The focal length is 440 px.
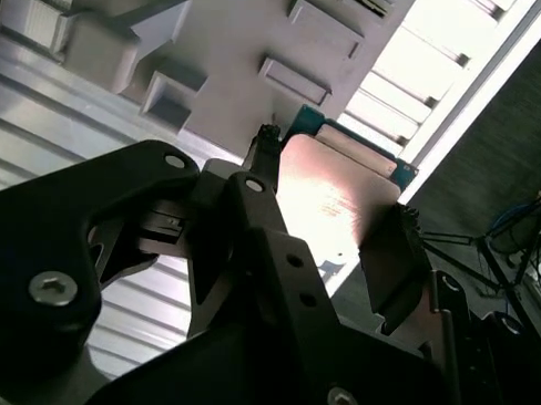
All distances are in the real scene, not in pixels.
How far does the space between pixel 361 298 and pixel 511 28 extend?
1365mm

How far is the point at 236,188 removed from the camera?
10.5 centimetres

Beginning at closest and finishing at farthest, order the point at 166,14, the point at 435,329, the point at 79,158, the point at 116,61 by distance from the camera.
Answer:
1. the point at 435,329
2. the point at 116,61
3. the point at 166,14
4. the point at 79,158

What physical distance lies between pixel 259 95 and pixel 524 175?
1222 mm

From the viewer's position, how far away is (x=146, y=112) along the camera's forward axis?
1.101ft

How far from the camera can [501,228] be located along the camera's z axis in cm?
126.5

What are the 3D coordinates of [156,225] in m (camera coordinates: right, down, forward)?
(-0.026, 0.005, 0.103)

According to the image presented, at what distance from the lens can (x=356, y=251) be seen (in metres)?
0.16

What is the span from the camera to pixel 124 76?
0.730 feet

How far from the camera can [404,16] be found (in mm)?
323

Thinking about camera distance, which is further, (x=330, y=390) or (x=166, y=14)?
(x=166, y=14)

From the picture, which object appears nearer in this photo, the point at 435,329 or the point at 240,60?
the point at 435,329

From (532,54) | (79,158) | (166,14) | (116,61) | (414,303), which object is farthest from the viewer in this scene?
(532,54)

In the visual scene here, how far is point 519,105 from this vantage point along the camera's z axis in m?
1.19

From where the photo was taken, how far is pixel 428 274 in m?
0.12

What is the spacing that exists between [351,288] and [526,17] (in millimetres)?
1330

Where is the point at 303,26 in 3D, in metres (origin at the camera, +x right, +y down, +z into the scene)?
(0.024, -0.129, 0.325)

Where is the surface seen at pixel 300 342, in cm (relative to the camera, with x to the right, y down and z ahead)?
(0.5, 2.2, 6.7)

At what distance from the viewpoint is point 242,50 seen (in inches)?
13.56

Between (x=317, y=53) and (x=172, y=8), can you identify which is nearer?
(x=172, y=8)

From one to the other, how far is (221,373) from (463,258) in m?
1.42

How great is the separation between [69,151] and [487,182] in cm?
124.8

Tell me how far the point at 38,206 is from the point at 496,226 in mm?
1428
